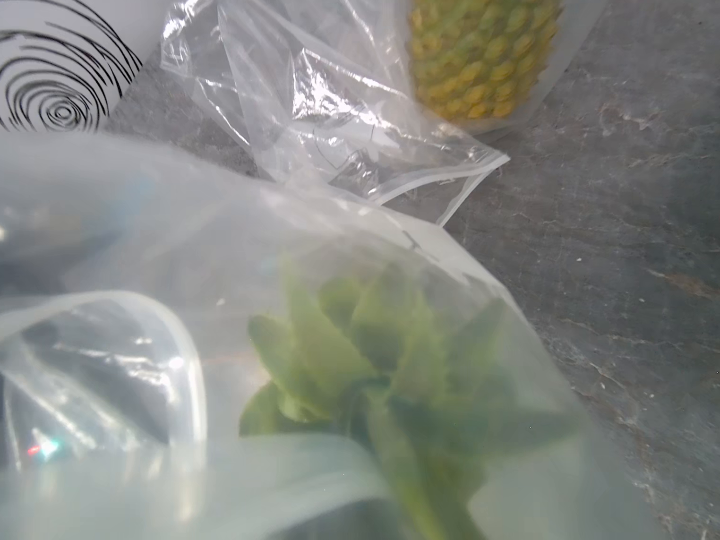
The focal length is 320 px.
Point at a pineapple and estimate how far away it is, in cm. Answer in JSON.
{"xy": [482, 19], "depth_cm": 19.4}
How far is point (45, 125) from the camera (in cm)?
50.1
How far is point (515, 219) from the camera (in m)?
0.274
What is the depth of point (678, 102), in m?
0.256
